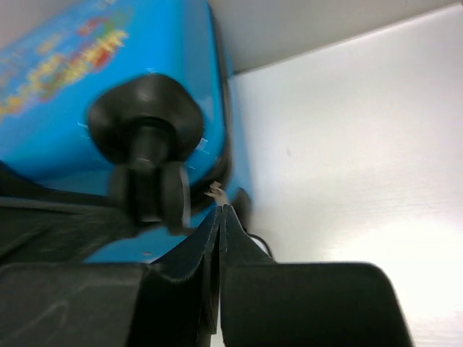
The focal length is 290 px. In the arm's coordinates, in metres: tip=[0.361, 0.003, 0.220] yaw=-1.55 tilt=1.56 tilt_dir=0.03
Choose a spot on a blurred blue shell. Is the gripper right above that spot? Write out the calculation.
Blurred blue shell: pixel (65, 94)
Where the gripper would land: (306, 304)
Offset right in the image ≈ -0.141 m
Offset up in the image ≈ 0.138 m
Image right, in the arm's axes = (cos(yaw), sin(yaw)) = (cos(-1.55), sin(-1.55)) = (0.021, -1.000)
Image up, in the arm's axes = (-sin(yaw), cos(yaw)) = (1.000, 0.021)
Move = offset right · image right + offset up · image up = -0.141 · (0.021, -1.000) + 0.138 · (1.000, 0.021) = (0.135, 0.144) m
Target = tip + move = (0.361, 0.003) + (0.135, 0.144) = (0.496, 0.147) m
Length of the move = √(0.135² + 0.144²) = 0.197 m
Lined up (within 0.02 m)? 0.197 ≥ 0.02, so no
